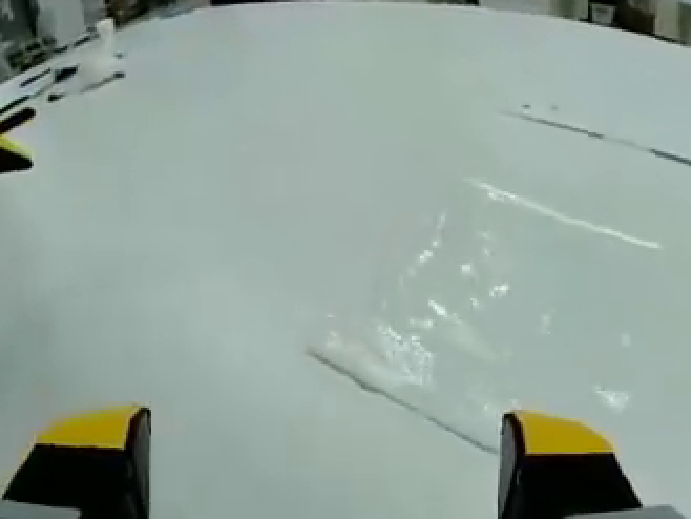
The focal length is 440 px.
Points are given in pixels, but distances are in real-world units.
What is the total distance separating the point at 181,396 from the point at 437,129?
35.0cm

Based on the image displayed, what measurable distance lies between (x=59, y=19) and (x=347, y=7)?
16.281 ft

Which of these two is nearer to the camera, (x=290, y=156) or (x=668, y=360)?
(x=668, y=360)

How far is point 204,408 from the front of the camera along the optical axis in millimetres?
224

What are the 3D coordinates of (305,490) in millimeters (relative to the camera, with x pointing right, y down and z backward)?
(-17, 109, -188)

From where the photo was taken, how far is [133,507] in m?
0.074

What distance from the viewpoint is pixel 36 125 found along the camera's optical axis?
625 mm

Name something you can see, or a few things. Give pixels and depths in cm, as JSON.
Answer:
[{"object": "bag", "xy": [498, 303], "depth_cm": 26.1}]

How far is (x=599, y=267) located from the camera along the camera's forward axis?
0.885 feet

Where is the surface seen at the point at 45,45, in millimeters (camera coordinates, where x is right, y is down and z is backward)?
(-3528, -2394, -3855)

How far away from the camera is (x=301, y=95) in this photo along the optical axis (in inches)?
21.52

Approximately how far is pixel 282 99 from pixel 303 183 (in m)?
0.218

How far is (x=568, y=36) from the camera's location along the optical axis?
2.309 feet

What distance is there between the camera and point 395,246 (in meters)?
0.311

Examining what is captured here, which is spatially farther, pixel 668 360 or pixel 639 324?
pixel 639 324

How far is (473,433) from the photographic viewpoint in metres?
0.201

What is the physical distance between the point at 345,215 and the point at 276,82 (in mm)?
347

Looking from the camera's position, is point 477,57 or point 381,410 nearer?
point 381,410
